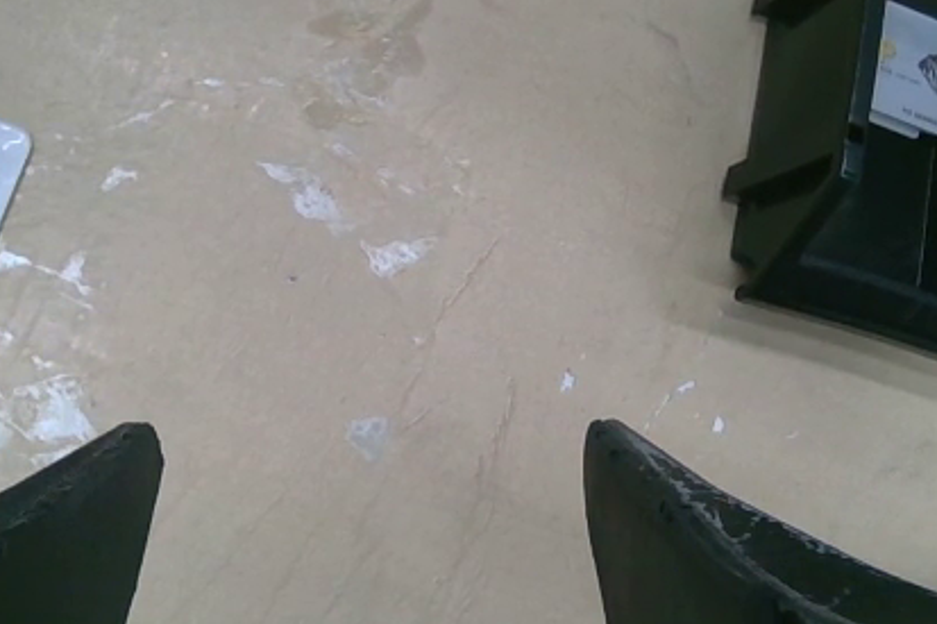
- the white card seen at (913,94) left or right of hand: Right.
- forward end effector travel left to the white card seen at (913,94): 264 millimeters.
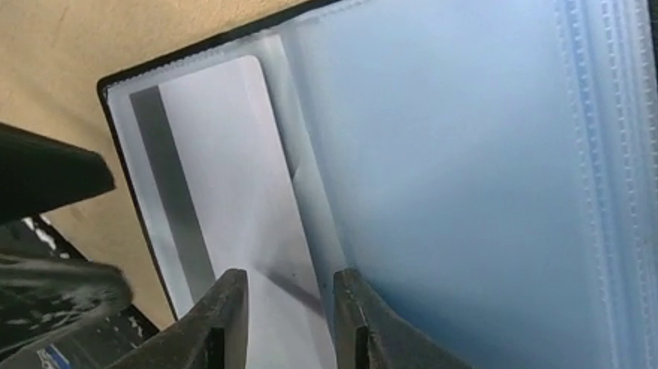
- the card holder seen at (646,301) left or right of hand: Right.
